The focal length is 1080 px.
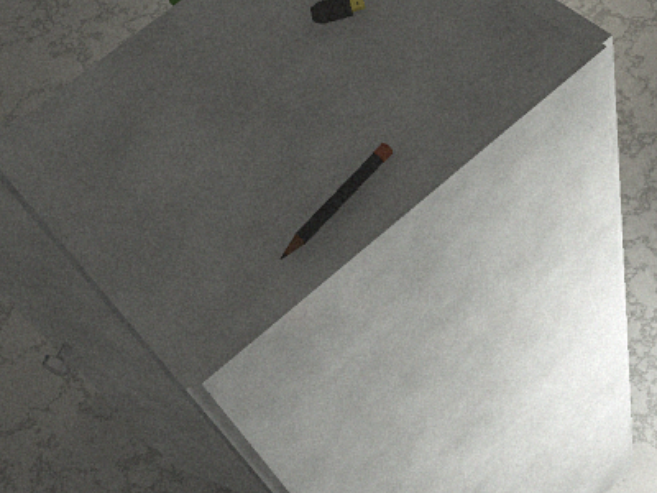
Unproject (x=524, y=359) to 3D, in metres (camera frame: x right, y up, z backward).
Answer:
(0.153, -0.088, -0.834)

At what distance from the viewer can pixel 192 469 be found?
1.306 m

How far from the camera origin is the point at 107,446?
1.389m

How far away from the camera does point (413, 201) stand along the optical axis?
0.616m

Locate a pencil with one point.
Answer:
(339, 198)

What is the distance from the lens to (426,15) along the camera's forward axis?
693 millimetres

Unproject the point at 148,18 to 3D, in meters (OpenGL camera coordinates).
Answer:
(-0.297, 0.376, -1.817)

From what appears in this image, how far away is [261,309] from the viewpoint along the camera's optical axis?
23.68 inches

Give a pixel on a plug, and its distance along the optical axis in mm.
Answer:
[337, 7], 707 mm

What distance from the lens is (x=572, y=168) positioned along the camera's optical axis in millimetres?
703

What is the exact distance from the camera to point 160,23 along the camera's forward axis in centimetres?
75.2

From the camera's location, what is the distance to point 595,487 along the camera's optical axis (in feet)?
3.774
